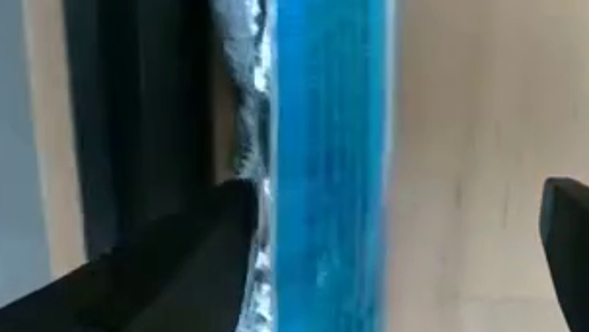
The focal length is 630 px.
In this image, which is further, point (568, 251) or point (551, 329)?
point (551, 329)

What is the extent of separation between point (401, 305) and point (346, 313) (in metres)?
0.03

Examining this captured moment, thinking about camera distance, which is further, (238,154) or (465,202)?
(465,202)

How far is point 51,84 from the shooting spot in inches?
4.01

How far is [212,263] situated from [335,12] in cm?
3.7

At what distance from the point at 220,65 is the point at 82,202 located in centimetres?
3.1

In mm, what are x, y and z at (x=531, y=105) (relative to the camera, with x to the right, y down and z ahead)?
(43, -11, 111)

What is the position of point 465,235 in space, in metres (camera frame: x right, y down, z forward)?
(0.033, 0.013, 0.121)

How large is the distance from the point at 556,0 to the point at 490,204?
39 mm

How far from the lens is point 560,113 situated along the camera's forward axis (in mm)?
111

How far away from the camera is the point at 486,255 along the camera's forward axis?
12.3 cm

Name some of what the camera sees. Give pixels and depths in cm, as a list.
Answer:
- black frame rail [125, 0]: 8.8 cm
- bright blue bar [321, 98]: 8.6 cm

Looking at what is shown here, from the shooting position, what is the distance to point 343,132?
89 millimetres

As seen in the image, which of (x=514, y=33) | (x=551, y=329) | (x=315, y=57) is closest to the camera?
(x=315, y=57)

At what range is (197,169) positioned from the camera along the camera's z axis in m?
0.10

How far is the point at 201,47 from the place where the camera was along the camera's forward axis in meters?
0.09

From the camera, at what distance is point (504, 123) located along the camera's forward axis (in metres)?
0.11

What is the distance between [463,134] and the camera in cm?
11.4
